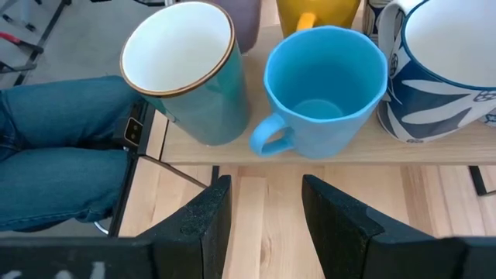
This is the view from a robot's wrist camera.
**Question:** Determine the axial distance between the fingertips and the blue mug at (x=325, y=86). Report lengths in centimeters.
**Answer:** 17 cm.

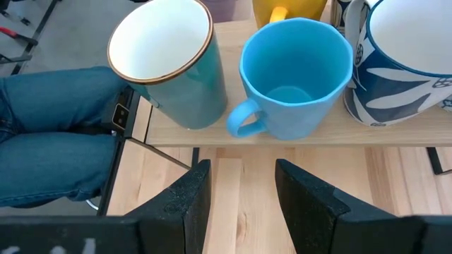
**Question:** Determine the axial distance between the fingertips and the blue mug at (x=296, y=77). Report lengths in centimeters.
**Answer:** 18 cm.

